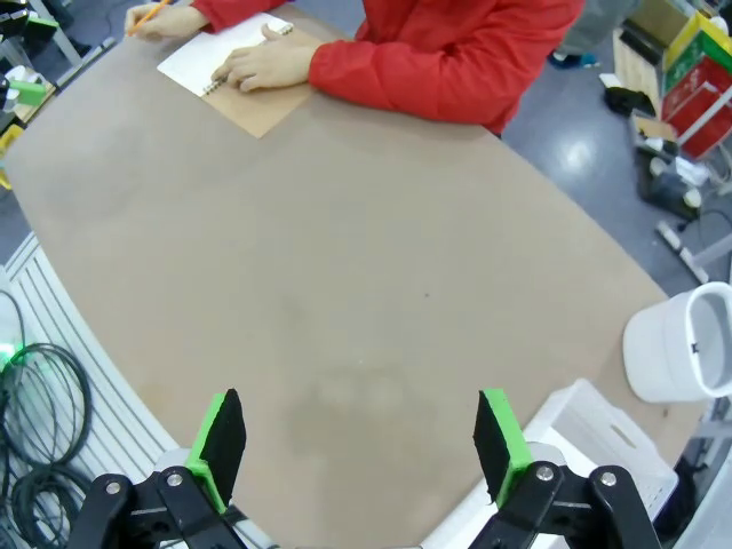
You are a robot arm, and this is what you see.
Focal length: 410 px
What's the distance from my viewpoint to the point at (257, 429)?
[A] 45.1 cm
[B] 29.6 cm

A

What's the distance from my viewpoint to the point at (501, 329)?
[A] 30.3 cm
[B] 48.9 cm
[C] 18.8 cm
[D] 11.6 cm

B

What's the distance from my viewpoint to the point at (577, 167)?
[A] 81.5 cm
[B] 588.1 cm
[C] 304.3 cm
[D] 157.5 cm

D

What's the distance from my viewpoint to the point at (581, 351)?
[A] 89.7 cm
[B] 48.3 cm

B

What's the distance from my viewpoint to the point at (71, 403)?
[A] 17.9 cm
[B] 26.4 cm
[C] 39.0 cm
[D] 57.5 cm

D

